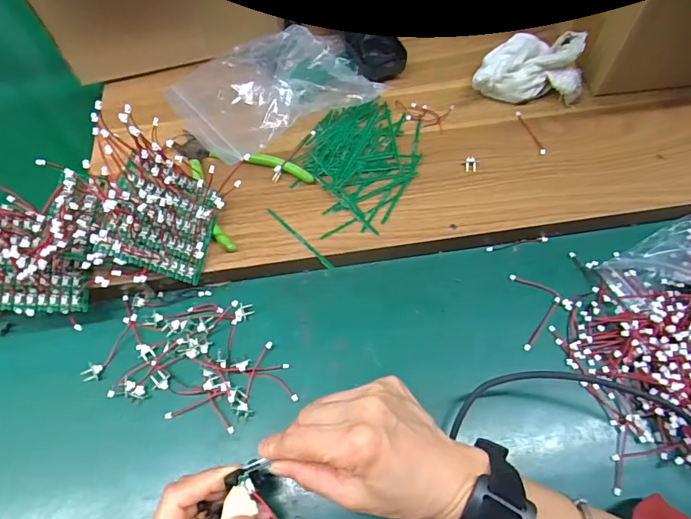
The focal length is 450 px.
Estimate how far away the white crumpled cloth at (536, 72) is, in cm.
44.9
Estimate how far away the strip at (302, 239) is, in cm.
39.5
